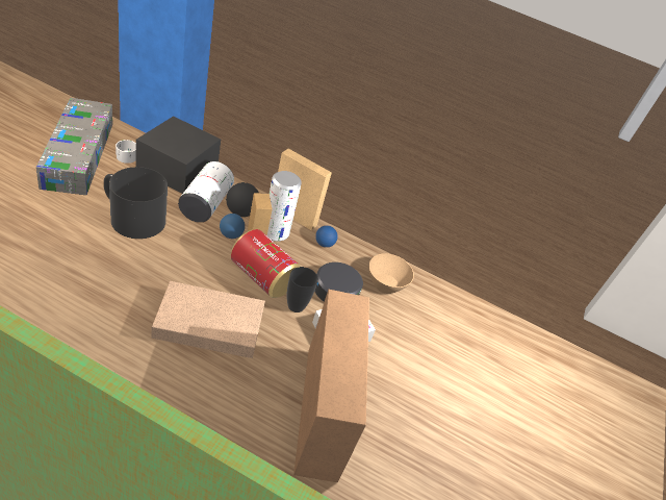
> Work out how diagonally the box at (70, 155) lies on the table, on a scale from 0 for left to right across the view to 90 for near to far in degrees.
86
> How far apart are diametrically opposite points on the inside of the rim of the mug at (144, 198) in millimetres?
95
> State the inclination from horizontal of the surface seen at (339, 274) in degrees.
0
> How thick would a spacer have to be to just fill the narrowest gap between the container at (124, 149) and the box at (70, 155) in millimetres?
27
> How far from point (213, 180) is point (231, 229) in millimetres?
110
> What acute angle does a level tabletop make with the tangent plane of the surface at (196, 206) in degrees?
90
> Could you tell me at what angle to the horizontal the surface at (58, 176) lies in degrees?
90
